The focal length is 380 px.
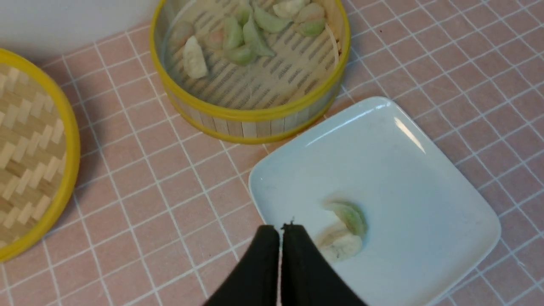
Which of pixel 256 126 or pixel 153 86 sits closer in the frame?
pixel 256 126

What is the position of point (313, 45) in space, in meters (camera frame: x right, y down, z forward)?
(0.054, -0.155, 0.528)

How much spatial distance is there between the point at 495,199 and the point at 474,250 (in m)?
0.078

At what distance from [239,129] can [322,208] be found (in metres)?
0.138

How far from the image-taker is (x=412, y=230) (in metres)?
0.452

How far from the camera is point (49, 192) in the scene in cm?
44.2

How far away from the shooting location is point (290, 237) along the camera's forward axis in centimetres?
10.5

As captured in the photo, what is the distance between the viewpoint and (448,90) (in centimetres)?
54.1

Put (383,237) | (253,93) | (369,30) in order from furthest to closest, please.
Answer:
1. (369,30)
2. (253,93)
3. (383,237)

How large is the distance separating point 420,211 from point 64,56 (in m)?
0.528

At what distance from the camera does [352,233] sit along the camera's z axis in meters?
0.427

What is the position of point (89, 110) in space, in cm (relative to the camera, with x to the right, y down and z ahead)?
(-24.7, -6.4, 51.8)

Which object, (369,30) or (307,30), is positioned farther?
(369,30)

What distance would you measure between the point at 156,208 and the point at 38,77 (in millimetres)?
206

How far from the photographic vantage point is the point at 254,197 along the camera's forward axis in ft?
1.456

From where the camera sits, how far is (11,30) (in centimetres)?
48.7

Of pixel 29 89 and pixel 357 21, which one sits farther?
pixel 357 21

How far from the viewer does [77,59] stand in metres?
0.552

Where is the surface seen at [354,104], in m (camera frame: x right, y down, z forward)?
(0.106, -0.069, 0.501)

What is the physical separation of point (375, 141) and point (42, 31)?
462mm

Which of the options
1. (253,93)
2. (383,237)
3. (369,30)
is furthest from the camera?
(369,30)

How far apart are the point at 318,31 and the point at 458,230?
312mm

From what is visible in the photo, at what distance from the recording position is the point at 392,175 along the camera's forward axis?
1.578 ft
